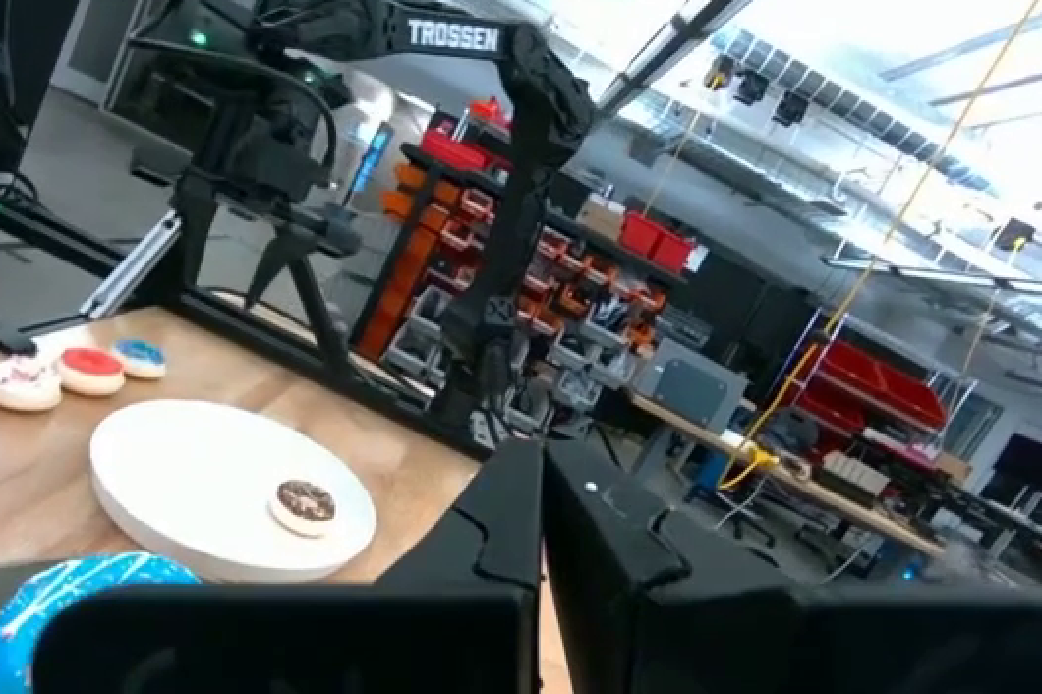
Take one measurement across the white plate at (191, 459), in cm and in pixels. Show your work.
Physical size ≈ 18.7 cm
Edge pixels: (97, 427), (353, 556)
Size in pixels = sqrt((353 - 97)^2 + (556 - 427)^2) = 287 px
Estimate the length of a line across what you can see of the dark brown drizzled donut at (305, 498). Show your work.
Physical size ≈ 4.4 cm
Edge pixels: (277, 489), (334, 511)
Size in pixels = sqrt((334 - 277)^2 + (511 - 489)^2) = 61 px
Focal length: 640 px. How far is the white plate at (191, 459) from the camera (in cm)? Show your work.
Depth = focal length * physical size / size in pixels = 640 * 18.7 / 287 = 41.7 cm
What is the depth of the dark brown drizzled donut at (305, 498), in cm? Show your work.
Depth = focal length * physical size / size in pixels = 640 * 4.4 / 61 = 46.2 cm
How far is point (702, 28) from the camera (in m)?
2.836
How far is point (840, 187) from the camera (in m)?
4.100
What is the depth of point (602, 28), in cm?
391.0
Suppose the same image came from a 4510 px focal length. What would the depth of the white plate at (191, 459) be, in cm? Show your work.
Depth = focal length * physical size / size in pixels = 4510 * 18.7 / 287 = 293.9 cm
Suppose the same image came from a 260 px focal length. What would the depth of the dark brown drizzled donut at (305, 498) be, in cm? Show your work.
Depth = focal length * physical size / size in pixels = 260 * 4.4 / 61 = 18.8 cm
